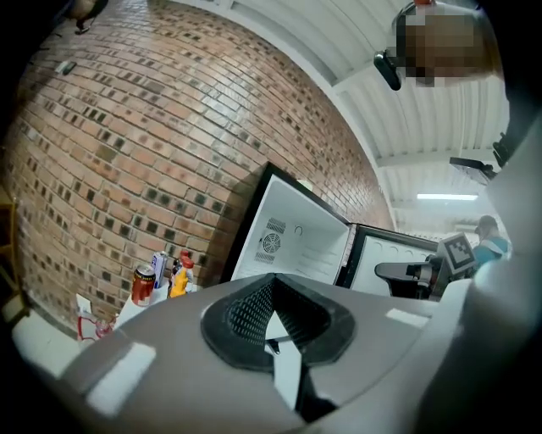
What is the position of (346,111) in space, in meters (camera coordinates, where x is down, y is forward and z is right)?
(-1.188, 1.107, 0.864)

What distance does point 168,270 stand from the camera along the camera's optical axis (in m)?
0.427

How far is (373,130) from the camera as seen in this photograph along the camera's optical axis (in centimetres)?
137.3

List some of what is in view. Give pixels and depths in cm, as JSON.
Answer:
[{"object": "fridge", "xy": [296, 242], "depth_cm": 58.5}]

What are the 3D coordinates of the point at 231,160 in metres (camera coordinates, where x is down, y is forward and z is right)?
(-0.245, 0.542, -0.183)

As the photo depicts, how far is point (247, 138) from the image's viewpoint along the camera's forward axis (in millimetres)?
571

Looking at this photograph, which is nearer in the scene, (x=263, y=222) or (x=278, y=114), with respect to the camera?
(x=263, y=222)

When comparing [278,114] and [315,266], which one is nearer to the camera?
[315,266]

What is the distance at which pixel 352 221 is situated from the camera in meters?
1.204

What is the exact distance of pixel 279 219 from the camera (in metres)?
0.530

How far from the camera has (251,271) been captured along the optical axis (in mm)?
478

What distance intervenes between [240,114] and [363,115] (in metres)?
1.763

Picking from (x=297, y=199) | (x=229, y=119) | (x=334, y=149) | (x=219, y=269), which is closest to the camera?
(x=219, y=269)

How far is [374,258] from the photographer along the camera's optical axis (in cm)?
35.8

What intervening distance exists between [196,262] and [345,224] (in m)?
0.623

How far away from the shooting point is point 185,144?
0.431 metres

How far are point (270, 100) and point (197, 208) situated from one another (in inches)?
28.72

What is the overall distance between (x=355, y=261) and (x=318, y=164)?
701 millimetres
